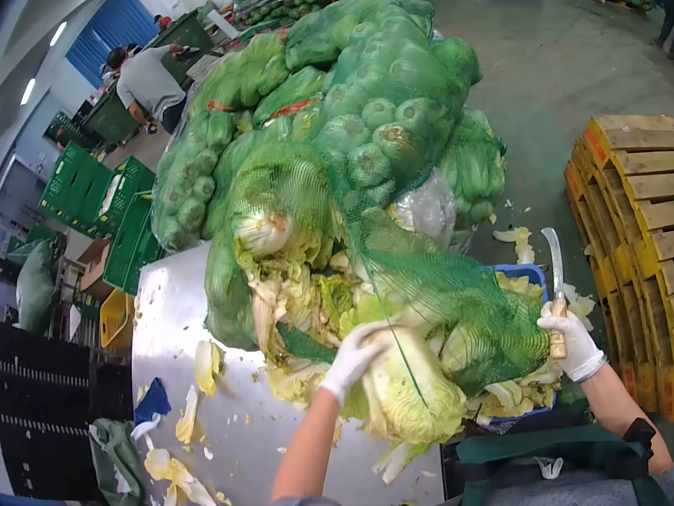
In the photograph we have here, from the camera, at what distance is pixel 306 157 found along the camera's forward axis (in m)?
0.563

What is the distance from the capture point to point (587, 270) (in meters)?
1.124

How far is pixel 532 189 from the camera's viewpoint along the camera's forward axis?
1.401 meters

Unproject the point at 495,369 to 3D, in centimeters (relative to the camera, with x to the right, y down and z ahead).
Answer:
(30.8, 23.3, 50.8)

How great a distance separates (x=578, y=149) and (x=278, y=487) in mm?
1566

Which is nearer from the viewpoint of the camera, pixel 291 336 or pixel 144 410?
pixel 291 336

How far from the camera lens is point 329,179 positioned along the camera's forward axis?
1.919 ft

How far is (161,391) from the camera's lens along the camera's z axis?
0.837 metres

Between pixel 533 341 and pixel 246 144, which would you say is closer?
pixel 533 341

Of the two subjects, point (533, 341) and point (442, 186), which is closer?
point (533, 341)

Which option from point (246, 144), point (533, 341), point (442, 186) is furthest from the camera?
point (246, 144)

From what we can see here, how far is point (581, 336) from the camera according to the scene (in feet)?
0.904

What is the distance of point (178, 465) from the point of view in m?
0.692

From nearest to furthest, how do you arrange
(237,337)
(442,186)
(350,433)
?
(350,433), (237,337), (442,186)

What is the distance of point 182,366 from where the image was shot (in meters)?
0.841

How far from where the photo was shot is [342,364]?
1.491 feet

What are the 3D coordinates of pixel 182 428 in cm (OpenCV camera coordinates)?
(-50.1, 51.1, 72.1)

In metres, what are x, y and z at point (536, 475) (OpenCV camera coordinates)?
(0.215, 0.259, 0.217)

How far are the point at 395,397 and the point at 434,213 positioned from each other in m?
0.484

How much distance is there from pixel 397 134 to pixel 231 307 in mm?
512

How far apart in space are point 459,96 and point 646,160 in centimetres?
80.6

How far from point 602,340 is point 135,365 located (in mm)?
2098

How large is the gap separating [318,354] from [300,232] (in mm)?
240
